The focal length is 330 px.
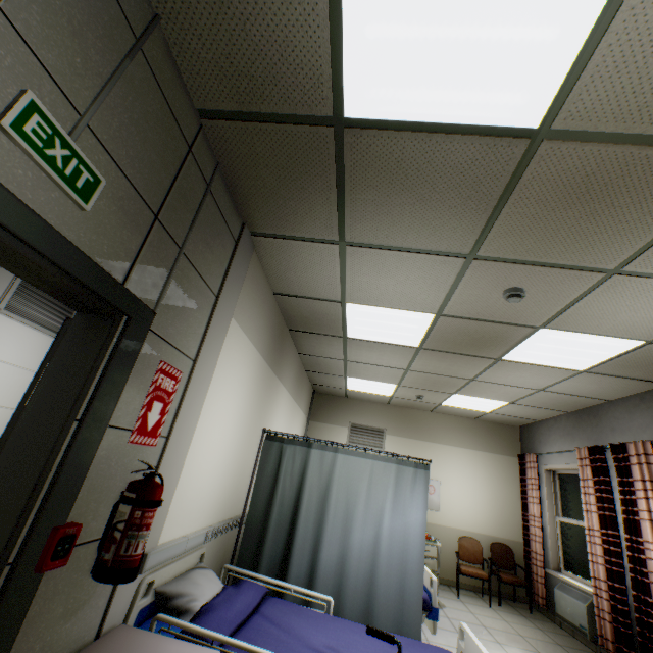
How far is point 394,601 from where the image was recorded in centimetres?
299

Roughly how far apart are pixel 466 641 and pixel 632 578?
3.29m

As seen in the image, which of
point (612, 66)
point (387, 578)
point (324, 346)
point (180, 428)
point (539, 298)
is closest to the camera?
point (612, 66)

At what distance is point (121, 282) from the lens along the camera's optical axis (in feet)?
4.77

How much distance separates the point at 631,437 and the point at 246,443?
508 centimetres

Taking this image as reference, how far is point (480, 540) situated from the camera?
666 cm

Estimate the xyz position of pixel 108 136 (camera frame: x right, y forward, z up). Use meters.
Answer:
(-0.86, 1.28, 0.75)

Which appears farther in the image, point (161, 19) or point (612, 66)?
point (161, 19)

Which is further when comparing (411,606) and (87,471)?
(411,606)

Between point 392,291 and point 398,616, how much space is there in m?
2.96

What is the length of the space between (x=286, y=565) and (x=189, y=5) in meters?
4.05

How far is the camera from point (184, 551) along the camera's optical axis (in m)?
2.30

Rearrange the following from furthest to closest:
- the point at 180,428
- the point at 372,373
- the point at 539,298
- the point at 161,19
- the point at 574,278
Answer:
the point at 372,373, the point at 539,298, the point at 574,278, the point at 180,428, the point at 161,19

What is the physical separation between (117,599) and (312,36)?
2.87m

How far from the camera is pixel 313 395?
7.75m

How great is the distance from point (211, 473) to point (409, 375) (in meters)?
3.69

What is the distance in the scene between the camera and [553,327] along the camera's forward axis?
3.23 meters

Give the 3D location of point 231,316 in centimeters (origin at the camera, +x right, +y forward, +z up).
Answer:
(-76, 260, 8)

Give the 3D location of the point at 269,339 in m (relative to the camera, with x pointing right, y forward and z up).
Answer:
(-0.66, 3.78, -0.15)

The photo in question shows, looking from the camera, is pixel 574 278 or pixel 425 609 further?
pixel 425 609

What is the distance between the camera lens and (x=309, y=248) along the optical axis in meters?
2.78

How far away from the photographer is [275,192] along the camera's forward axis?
2.26 meters

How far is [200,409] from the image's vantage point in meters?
2.30
